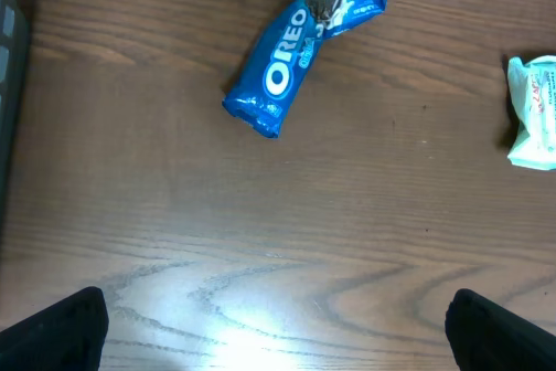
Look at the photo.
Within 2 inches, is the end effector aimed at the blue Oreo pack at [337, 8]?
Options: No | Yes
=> No
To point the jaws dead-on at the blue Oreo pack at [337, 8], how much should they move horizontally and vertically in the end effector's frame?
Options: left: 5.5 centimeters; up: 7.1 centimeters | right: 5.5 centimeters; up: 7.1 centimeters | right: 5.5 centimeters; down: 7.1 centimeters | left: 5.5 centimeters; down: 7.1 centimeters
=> right: 5.5 centimeters; up: 7.1 centimeters
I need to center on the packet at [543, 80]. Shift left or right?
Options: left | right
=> right
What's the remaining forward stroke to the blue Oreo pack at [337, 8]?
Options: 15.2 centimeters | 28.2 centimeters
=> 28.2 centimeters
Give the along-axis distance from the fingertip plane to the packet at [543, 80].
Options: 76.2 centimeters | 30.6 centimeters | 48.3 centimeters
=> 30.6 centimeters
